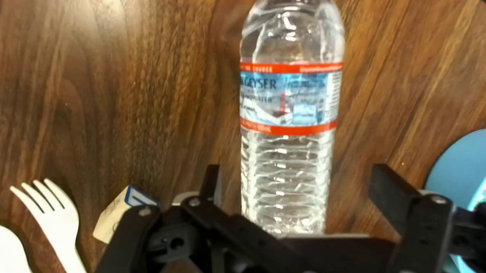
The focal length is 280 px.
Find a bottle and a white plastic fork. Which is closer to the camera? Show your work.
Bottle: at (292, 41), depth ≈ 14.4 cm
White plastic fork: at (58, 217), depth ≈ 19.4 cm
Depths: 14.4 < 19.4
Closer: bottle
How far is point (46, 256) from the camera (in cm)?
20.5
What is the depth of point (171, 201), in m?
0.221
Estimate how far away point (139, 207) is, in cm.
10.7
